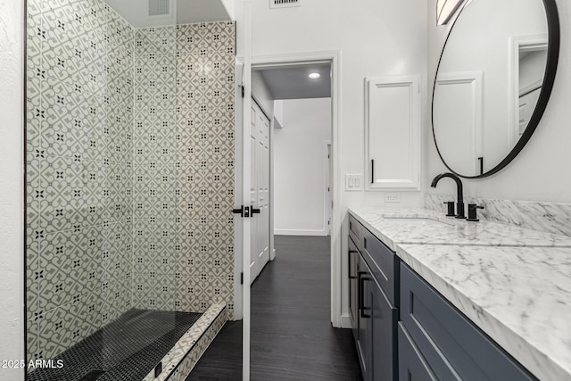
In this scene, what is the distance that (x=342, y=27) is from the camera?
2.11 meters

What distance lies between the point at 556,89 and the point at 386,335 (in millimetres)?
1103

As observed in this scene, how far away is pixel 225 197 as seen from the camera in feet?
7.13

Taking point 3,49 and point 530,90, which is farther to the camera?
point 530,90

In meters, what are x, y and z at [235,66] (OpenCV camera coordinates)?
(-0.40, -1.00, 2.10)

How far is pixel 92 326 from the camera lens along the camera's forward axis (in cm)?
122

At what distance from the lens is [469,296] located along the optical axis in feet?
1.34

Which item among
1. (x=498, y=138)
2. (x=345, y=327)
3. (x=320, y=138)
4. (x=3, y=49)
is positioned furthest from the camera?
(x=320, y=138)

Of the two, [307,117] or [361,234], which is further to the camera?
[307,117]

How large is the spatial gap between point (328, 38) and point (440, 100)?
1.00 m

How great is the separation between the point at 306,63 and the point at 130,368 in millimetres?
2328

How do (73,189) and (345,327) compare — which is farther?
(345,327)

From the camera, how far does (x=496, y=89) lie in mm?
1265

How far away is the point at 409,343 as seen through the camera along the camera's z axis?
0.70 metres

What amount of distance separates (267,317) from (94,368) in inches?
50.2

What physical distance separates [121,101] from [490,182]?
1936 mm

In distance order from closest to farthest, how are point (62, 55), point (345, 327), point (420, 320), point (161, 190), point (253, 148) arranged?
point (420, 320), point (62, 55), point (161, 190), point (345, 327), point (253, 148)

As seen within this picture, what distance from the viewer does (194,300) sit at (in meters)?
2.17

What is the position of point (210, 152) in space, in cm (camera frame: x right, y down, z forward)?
(-63, -32, 218)

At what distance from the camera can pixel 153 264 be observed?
1.59 metres

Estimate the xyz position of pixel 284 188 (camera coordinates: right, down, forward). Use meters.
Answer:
(-0.03, -0.04, 6.20)

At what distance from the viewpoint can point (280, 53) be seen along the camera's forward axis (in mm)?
2168

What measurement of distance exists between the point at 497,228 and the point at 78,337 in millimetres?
1881
